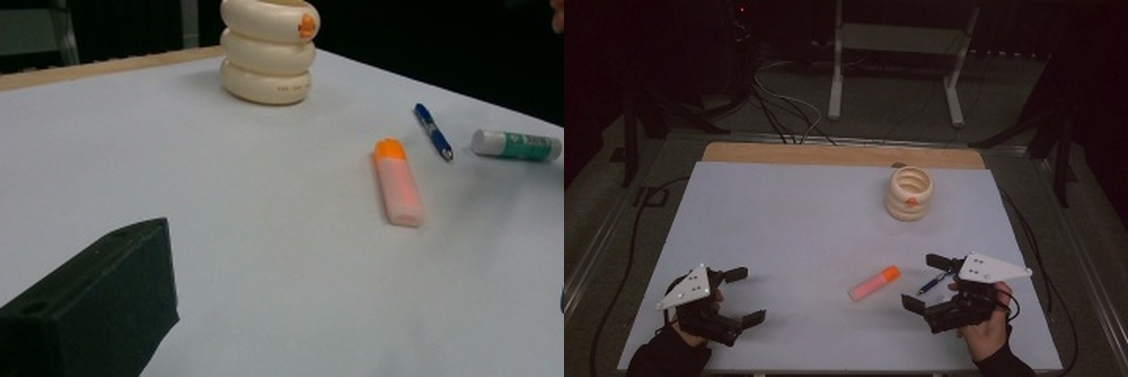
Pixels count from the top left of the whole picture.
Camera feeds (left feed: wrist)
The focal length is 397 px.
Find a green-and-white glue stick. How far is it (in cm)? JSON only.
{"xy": [513, 144], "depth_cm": 41.3}
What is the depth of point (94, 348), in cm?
6.3
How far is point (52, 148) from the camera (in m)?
0.292
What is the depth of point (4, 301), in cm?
18.1
